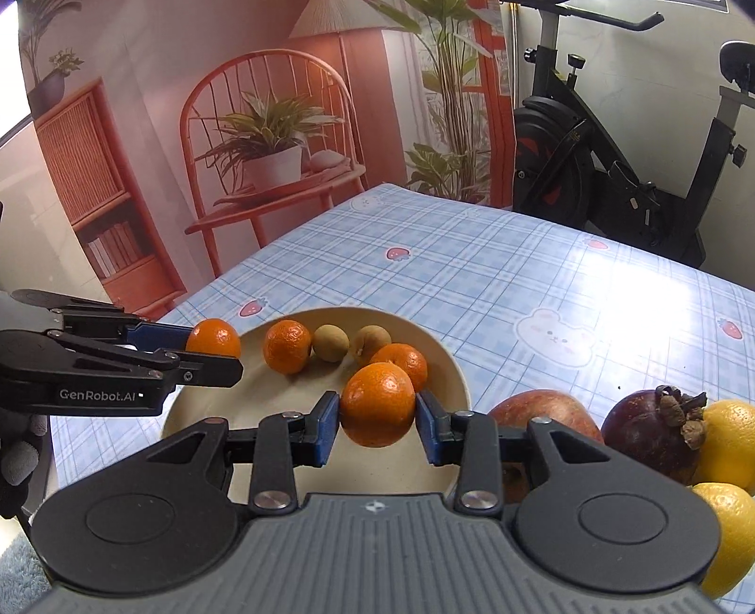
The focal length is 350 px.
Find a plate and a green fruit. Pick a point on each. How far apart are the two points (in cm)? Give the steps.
Plate: at (355, 470), depth ≈ 18.4 cm
Green fruit: at (329, 339), depth ≈ 24.5 cm
Offset in the image plane ≈ 7.2 cm
Depth offset = 24.5 - 18.4 = 6.1 cm
Total distance = sqrt(offset in the image plane^2 + depth offset^2) = sqrt(7.2^2 + 6.1^2) = 9.4 cm
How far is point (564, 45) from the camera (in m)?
0.86
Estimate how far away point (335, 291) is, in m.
0.34
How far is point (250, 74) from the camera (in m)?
0.61
